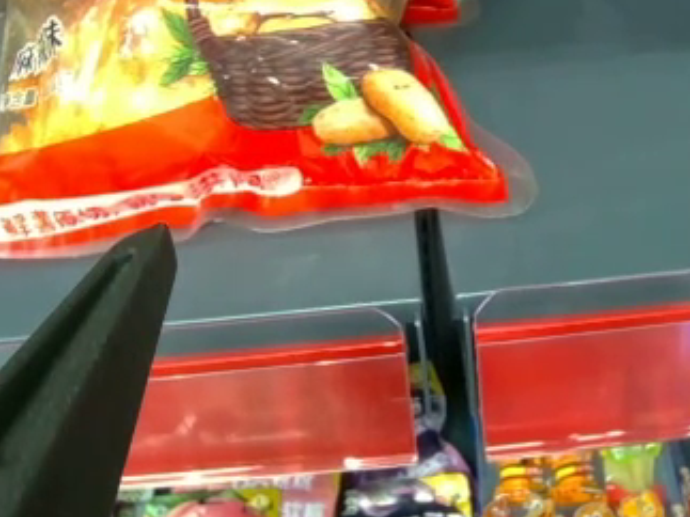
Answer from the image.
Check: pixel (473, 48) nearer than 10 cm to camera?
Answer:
No
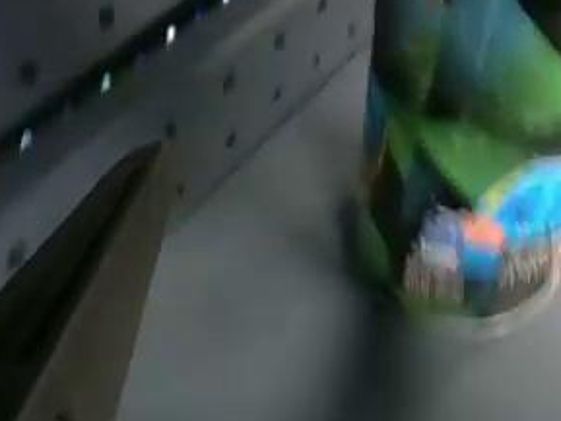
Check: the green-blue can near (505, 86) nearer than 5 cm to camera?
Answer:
No
